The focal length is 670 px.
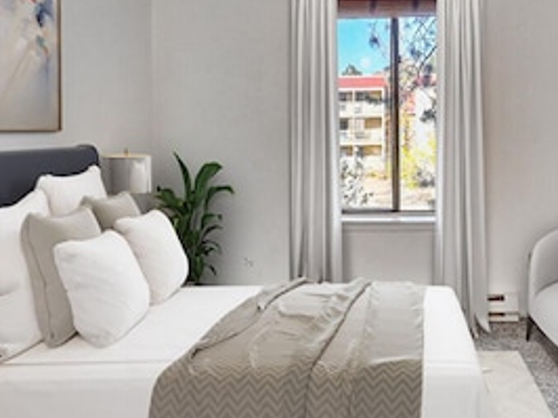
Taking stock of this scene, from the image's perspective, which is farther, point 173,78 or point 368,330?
point 173,78

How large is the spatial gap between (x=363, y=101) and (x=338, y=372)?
298 centimetres

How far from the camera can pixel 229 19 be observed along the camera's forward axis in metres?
4.90

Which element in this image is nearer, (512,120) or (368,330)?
(368,330)

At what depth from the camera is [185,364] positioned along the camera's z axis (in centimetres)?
257

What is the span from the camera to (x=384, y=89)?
4.99 m

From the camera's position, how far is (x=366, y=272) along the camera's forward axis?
498cm

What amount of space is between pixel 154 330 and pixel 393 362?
3.54 ft

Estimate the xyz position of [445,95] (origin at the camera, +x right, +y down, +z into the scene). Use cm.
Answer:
(120, -81, 464)

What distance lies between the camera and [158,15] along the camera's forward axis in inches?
196

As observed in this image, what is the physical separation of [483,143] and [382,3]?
130 cm

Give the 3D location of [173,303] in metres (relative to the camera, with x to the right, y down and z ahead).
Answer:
(-0.47, 0.43, 3.46)

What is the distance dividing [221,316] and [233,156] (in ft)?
6.65

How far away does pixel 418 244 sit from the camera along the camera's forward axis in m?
4.89

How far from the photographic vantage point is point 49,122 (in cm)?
365

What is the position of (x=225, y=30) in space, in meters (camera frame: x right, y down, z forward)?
(-0.37, -1.31, 4.92)

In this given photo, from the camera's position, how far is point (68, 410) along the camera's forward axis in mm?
2533

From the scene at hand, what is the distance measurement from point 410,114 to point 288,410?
10.1 ft

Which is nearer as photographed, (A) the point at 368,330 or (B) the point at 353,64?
(A) the point at 368,330

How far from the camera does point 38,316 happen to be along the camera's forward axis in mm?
2842

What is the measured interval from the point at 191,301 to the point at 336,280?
1.56 m
